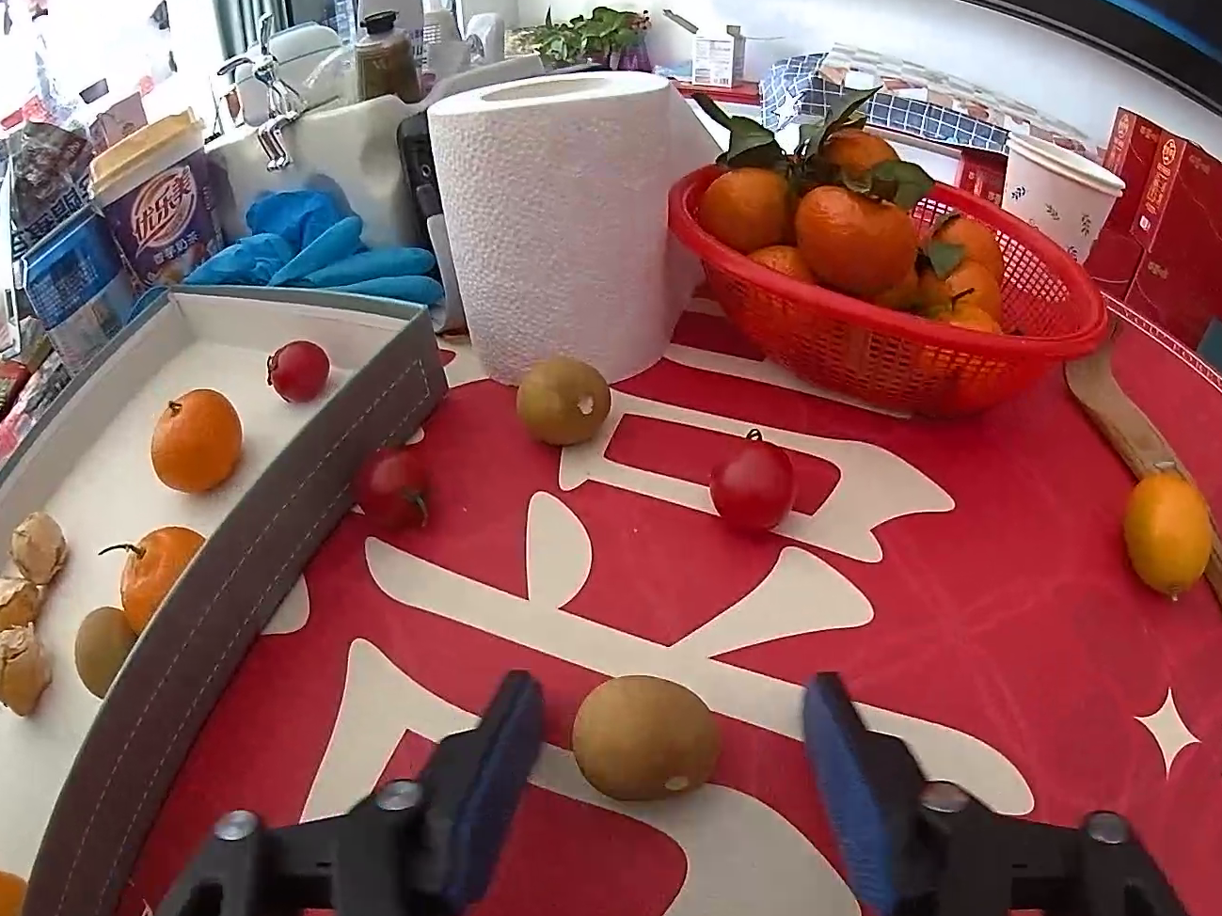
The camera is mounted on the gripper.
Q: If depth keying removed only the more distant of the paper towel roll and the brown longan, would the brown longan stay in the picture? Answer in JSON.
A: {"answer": "yes"}
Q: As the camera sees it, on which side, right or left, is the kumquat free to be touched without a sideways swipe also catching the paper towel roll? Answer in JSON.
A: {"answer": "right"}
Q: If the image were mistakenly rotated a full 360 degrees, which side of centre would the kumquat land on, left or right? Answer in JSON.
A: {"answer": "right"}
